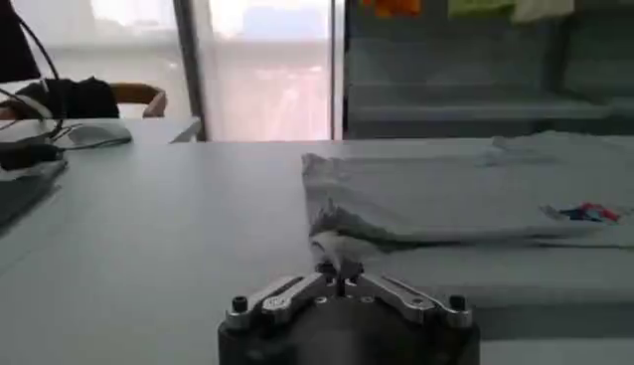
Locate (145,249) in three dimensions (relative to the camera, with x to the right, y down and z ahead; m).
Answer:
(-0.158, 0.062, 0.301)

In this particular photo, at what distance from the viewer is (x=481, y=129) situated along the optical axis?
145.7cm

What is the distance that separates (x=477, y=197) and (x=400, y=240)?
13.9 centimetres

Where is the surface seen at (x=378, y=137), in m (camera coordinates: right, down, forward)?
(0.272, -0.198, 1.460)

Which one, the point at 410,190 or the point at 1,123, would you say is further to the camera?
the point at 1,123

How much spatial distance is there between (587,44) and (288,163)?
4.612ft

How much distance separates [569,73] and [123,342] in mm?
1676

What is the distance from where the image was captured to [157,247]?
0.30 meters

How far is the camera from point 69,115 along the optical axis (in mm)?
1369

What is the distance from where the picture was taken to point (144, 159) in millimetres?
518

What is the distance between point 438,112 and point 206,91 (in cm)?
113.8

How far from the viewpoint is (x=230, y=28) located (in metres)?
1.53

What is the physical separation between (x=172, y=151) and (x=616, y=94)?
4.915 feet

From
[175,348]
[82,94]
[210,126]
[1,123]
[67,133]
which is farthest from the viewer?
[210,126]

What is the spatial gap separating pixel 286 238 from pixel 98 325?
0.519ft

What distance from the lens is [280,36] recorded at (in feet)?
5.01

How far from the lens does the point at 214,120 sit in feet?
5.61

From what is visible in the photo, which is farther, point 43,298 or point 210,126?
point 210,126

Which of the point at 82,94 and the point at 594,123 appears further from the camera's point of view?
the point at 82,94

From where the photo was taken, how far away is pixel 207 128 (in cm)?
172.4

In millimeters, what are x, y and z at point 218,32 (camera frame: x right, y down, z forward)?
(-463, -703, 1541)

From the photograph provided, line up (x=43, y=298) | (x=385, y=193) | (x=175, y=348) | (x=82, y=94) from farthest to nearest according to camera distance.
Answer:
1. (x=82, y=94)
2. (x=385, y=193)
3. (x=43, y=298)
4. (x=175, y=348)

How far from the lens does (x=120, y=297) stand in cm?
24.5
